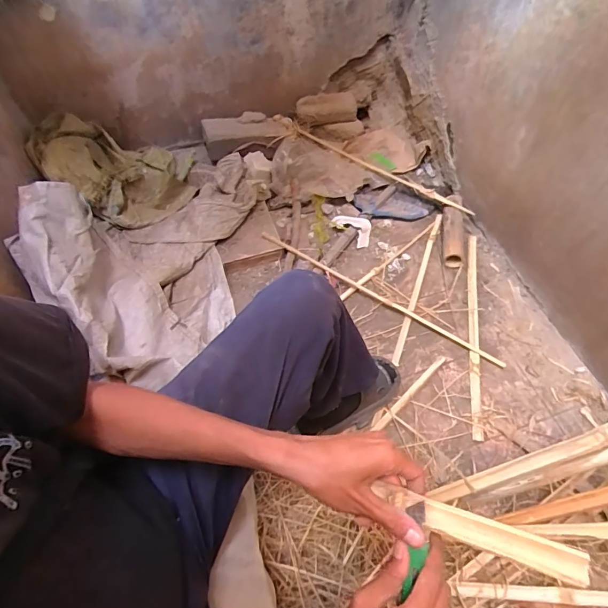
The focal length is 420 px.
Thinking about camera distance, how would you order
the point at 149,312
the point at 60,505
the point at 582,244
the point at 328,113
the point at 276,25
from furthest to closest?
the point at 328,113, the point at 276,25, the point at 149,312, the point at 582,244, the point at 60,505

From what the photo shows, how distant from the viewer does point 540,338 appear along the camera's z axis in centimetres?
108.0

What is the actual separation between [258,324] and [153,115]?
120.5 centimetres

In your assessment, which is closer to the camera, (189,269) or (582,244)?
(582,244)

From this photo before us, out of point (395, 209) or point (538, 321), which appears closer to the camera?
point (538, 321)

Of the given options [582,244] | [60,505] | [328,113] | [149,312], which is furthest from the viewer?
[328,113]

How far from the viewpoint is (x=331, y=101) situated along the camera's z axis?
144.0 centimetres

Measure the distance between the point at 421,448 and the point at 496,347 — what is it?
341 mm

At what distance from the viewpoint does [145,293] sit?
1.093m

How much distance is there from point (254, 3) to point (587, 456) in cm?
139.8

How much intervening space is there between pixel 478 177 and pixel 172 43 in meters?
0.989

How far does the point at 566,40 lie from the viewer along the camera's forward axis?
82.3 centimetres

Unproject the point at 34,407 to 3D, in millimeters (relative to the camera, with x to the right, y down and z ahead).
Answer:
(-233, 89, 364)

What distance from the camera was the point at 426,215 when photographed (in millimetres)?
1324

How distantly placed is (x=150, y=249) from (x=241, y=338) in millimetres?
761

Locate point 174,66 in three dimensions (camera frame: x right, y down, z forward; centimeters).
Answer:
(-40.4, -74.1, 131.1)

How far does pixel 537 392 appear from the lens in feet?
3.293

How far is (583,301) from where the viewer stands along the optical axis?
0.999m

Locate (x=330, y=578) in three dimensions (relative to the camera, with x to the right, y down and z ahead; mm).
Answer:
(48, 500, 764)

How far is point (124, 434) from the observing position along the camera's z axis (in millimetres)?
453

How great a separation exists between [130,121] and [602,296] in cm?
146.8

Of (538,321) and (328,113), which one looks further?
(328,113)

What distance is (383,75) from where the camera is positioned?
4.905ft
